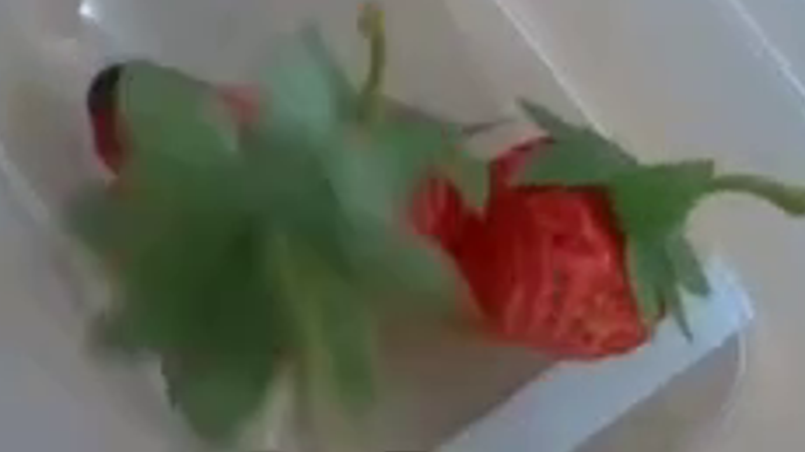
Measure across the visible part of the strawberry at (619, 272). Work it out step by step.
Actual size: about 2.8 cm
Opposite edges: (593, 360), (652, 166)
Size in the image = sqrt((652 - 593)^2 + (360 - 166)^2) = 203 px
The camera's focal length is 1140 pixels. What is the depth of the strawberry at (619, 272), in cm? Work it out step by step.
Depth = focal length * actual size / size in the image = 1140 * 2.8 / 203 = 15.7 cm
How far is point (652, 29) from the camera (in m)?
0.18
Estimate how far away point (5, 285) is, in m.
0.19
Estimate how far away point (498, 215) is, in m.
0.15
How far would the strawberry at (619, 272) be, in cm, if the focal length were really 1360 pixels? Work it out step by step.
Depth = focal length * actual size / size in the image = 1360 * 2.8 / 203 = 18.8 cm
